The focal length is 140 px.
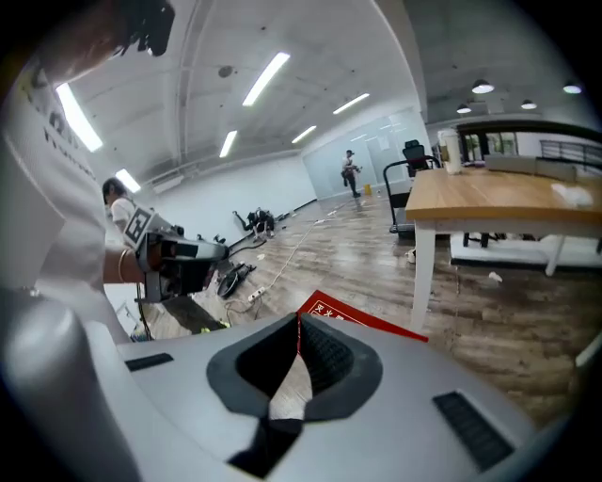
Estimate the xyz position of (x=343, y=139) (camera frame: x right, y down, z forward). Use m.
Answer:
(1.715, -4.051, 4.650)

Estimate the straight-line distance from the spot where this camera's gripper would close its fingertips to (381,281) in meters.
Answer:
1.205

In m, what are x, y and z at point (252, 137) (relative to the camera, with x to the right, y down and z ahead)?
(-1.771, -4.015, 4.485)

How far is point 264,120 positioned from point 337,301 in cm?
557.0

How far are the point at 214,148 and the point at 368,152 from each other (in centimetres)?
533.5

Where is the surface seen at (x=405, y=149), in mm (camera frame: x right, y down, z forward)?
(2400, -2147, 2406)

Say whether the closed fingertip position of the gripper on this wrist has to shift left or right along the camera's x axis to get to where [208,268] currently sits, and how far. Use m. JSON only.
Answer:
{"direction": "left", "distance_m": 0.147}

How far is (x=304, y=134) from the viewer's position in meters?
4.744

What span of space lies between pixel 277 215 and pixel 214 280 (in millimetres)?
3924

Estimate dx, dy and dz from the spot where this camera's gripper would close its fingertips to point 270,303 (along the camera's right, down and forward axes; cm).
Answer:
(-29.1, 55.5, 127.3)

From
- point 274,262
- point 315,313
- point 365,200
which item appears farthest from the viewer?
point 365,200

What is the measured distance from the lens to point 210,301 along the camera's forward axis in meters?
1.862

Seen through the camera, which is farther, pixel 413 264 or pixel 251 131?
pixel 251 131

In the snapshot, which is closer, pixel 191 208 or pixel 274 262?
pixel 274 262

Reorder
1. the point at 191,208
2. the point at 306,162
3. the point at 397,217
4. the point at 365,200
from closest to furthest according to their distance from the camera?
the point at 397,217 → the point at 365,200 → the point at 191,208 → the point at 306,162

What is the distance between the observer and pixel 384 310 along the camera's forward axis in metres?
0.830

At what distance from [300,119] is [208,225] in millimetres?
5312

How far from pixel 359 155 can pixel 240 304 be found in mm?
5880

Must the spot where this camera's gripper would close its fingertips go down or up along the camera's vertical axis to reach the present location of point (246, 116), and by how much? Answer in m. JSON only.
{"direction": "up", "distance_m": 3.793}

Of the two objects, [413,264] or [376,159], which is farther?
[376,159]

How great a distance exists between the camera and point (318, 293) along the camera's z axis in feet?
1.552

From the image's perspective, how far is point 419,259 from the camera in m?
0.329

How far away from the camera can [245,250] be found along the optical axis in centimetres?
366.5

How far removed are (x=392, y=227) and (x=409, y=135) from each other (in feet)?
15.004

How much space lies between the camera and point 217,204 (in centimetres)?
455.2

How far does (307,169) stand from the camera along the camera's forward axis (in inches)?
251.68

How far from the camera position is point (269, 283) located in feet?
5.695
